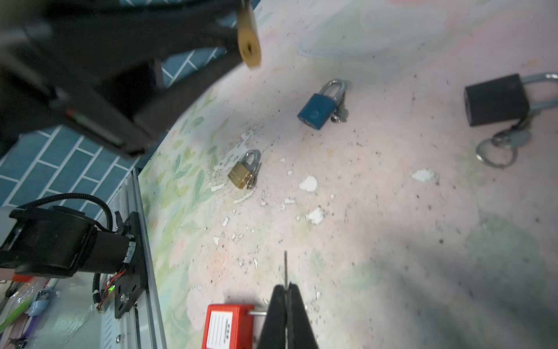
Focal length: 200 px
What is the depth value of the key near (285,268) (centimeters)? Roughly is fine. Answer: 18 cm
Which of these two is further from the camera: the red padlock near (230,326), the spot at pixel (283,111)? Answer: the spot at pixel (283,111)
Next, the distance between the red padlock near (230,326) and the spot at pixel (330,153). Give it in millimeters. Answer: 184 mm
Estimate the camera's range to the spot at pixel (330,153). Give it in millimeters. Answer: 212 mm
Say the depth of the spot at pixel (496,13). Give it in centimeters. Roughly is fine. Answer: 17 cm
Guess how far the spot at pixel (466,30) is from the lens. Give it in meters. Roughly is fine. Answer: 0.18 m
